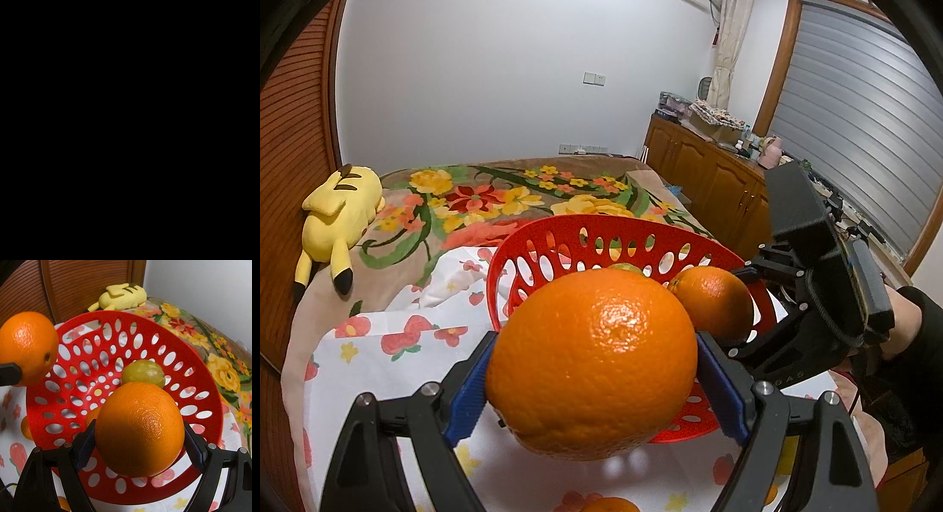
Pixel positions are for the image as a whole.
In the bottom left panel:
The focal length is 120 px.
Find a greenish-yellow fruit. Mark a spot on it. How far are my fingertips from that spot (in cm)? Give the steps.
Where the fingertips would meet: pixel (140, 421), depth: about 12.9 cm
Greenish-yellow fruit: pixel (143, 373), depth: about 16.0 cm
Ahead = object depth - fingertip depth = 16.0 - 12.9 = 3.1 cm
Right of the fingertips: about 0.4 cm
Down from the fingertips: about -5.7 cm
Straight-line distance = sqrt(ahead^2 + right^2 + down^2) = sqrt(3.1^2 + 0.4^2 + (-5.7)^2) = 6.5 cm
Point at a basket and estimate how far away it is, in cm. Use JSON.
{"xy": [113, 314], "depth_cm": 16.6}
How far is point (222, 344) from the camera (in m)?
0.779
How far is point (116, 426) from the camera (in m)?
0.077
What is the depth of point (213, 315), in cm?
126.1
